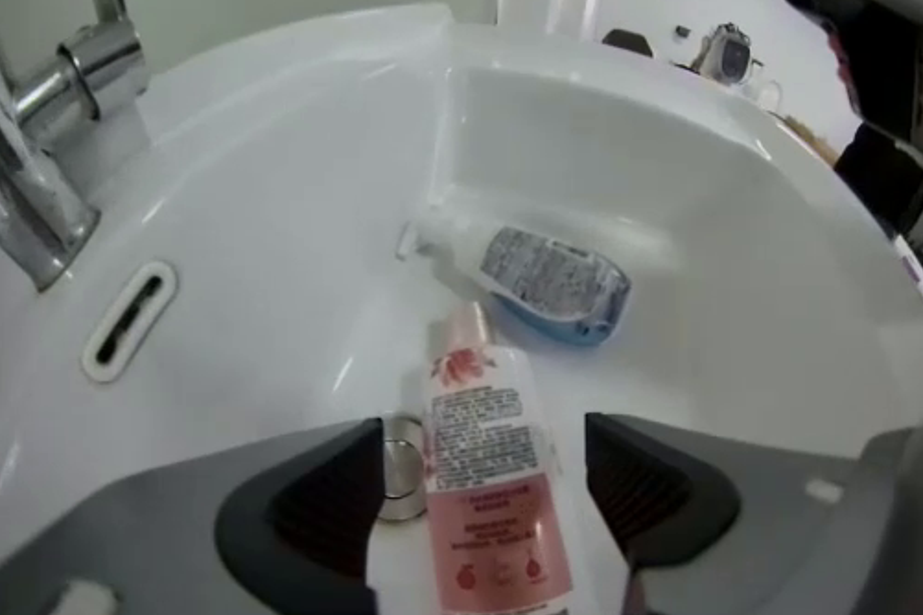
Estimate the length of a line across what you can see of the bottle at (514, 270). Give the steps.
Physical size ≈ 5.0 cm
Opposite edges: (499, 301), (533, 234)
Size in the image = √((533 − 499)² + (301 − 234)²) = 75 px
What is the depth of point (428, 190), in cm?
24.5
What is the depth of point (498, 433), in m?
0.114
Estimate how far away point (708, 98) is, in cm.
23.2
